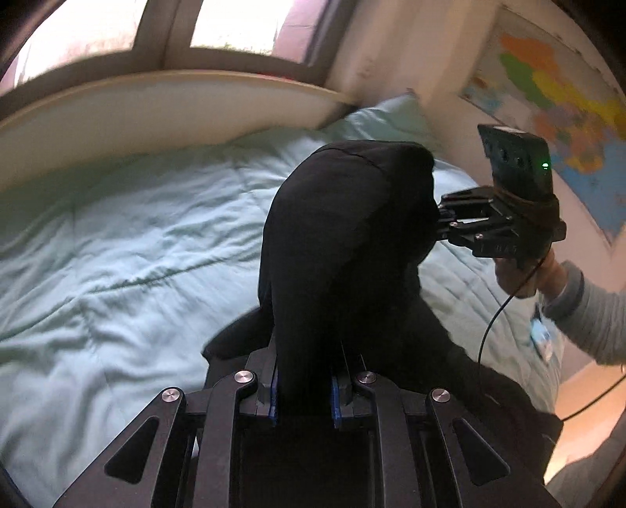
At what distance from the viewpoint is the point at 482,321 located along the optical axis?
44.7cm

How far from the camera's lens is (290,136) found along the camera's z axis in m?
0.591

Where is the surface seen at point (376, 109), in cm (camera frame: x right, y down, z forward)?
(21.5, -50.0, 63.3)

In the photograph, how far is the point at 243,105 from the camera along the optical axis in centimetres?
49.3

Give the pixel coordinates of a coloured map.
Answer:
[560, 102]

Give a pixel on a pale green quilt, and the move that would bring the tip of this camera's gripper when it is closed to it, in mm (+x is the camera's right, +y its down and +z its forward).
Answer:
(117,254), offset (-286, -53, 152)

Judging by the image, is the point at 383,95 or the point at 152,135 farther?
the point at 383,95

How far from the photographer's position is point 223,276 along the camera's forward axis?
34.2 cm

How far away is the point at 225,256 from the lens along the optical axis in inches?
14.40

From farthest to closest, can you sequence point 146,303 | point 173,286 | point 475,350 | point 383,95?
point 383,95
point 475,350
point 173,286
point 146,303

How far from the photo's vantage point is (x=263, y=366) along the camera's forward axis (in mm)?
78

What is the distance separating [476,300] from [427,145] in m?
0.553

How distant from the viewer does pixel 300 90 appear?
1.820 feet

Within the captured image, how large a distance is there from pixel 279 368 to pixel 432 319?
16.91 inches

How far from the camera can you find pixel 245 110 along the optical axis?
50.8 cm

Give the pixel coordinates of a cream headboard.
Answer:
(157, 106)

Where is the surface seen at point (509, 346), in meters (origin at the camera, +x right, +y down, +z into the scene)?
(0.498, 0.197, 0.425)

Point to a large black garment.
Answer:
(344, 235)

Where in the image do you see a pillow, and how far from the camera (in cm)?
(391,117), 62.8 cm

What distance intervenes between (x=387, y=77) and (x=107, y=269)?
964 millimetres

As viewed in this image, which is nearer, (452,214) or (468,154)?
(452,214)

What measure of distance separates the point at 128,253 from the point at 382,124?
0.749m
